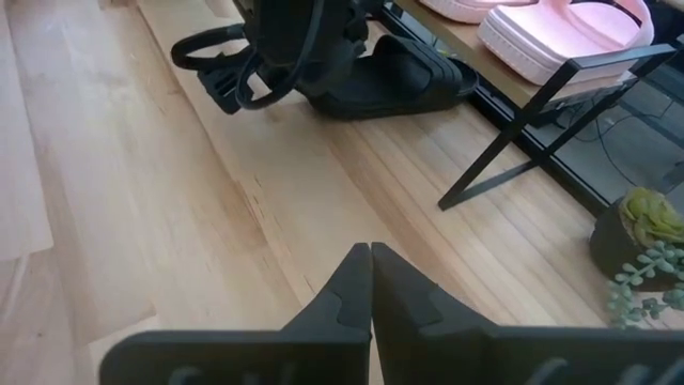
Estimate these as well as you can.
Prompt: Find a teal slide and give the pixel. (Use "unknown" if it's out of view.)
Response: unknown

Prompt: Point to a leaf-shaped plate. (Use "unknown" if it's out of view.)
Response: unknown

Prompt: Locate a black slide with one point. (Use "unknown" if it's out of view.)
Response: [406, 79]

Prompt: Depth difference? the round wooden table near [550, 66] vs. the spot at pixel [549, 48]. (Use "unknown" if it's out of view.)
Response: unknown

